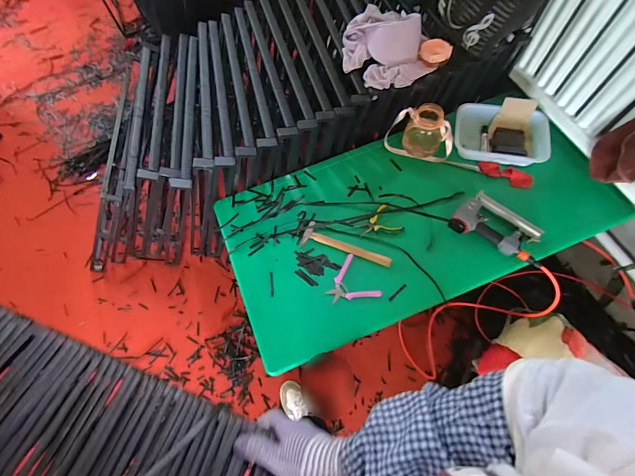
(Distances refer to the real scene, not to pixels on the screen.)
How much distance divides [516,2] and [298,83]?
0.630 m

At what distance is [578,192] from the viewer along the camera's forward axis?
1001 millimetres

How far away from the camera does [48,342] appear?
0.402 metres

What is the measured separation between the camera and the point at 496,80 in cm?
115.2

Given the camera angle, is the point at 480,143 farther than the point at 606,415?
Yes

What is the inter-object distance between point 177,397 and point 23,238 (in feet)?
5.553

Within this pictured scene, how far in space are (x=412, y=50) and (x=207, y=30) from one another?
0.738 m

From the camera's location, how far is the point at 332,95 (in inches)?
40.10

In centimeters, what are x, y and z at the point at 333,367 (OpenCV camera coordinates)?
(6.0, 49.5, 128.0)

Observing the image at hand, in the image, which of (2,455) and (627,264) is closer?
(2,455)

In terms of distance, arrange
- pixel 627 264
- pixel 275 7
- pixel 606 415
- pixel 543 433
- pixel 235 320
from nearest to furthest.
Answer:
pixel 606 415 → pixel 543 433 → pixel 627 264 → pixel 275 7 → pixel 235 320

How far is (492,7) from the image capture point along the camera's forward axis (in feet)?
3.031

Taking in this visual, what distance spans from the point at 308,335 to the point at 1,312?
2.173ft

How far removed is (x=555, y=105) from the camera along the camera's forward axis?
3.456 ft

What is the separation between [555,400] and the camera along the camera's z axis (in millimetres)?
272

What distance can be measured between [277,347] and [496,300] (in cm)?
92.5

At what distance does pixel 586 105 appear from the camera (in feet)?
3.206

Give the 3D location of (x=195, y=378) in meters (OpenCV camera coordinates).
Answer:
(-0.476, 0.549, 1.312)

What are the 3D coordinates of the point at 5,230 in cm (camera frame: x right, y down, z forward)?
(-148.3, -3.4, 160.1)

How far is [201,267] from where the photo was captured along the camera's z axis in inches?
58.90

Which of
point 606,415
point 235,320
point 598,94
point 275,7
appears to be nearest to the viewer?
point 606,415

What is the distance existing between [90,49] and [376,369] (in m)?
2.451

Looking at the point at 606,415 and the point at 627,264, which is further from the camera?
the point at 627,264
